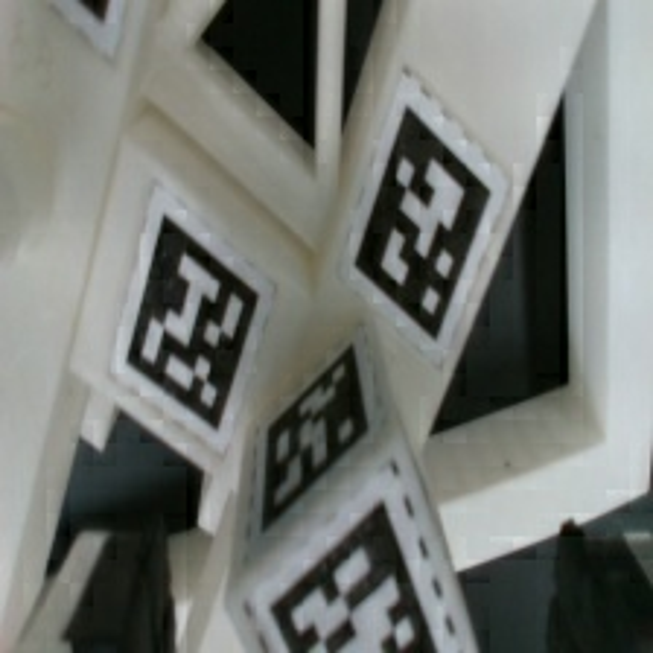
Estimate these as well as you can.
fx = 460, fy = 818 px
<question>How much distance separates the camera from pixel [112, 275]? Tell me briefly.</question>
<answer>Around 9.5 cm.</answer>
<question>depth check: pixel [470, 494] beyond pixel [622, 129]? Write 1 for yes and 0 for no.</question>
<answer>1</answer>
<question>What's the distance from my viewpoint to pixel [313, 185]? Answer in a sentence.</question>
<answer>Pixel [313, 185] sits about 9.9 cm away.</answer>
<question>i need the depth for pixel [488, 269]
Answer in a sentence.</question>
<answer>It's roughly 9.7 cm from the lens.</answer>
